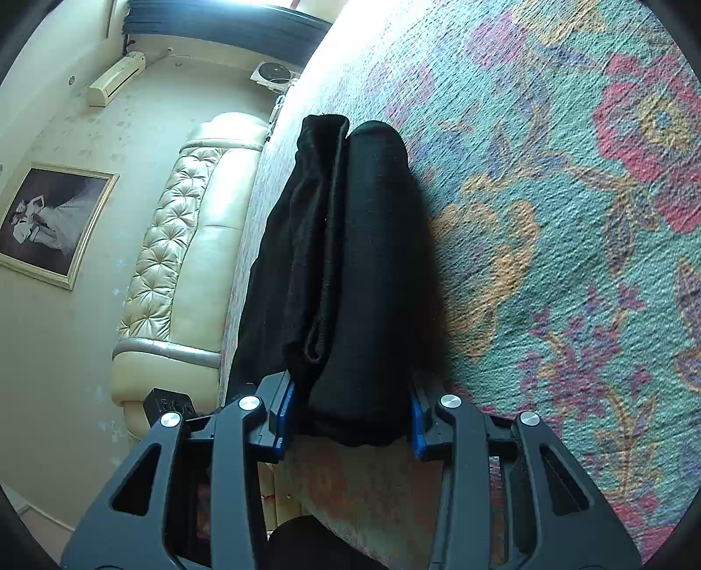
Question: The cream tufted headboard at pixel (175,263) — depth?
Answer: 44.2 inches.

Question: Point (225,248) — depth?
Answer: 48.4 inches.

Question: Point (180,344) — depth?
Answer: 38.6 inches.

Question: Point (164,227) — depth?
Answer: 45.9 inches.

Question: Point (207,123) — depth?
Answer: 57.8 inches.

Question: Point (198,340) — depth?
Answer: 40.5 inches.

